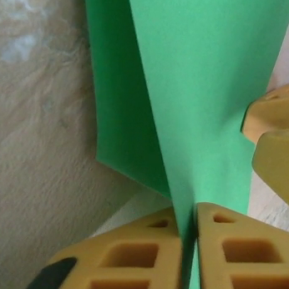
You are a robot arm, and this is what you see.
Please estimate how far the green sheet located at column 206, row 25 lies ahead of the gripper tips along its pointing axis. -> To be level with the green sheet located at column 206, row 25, the gripper must still advance 3 cm.
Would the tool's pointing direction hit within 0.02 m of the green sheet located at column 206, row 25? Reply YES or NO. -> NO
